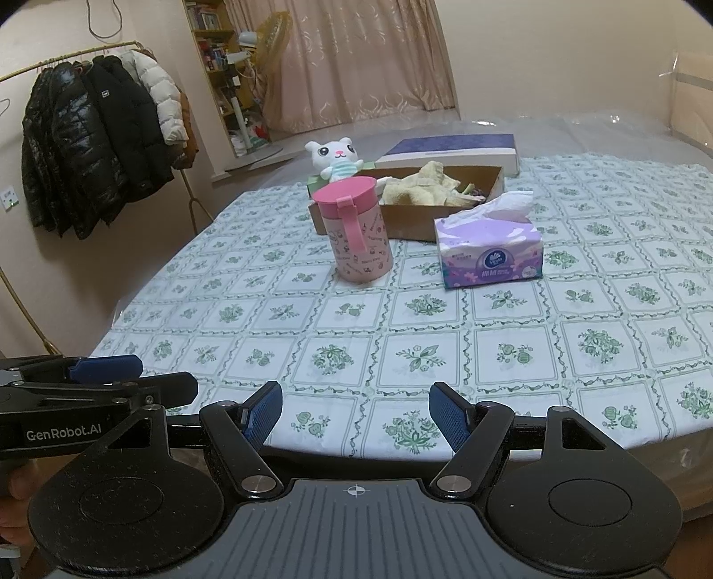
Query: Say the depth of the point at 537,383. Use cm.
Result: ~28.1 cm
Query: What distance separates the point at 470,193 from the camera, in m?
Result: ~0.563 m
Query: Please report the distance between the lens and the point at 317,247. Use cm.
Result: ~61.6 cm
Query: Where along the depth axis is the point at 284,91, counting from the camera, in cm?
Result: ~206.2 cm
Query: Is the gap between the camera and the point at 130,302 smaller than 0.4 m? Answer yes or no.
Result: no
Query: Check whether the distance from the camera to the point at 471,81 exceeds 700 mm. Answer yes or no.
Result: yes
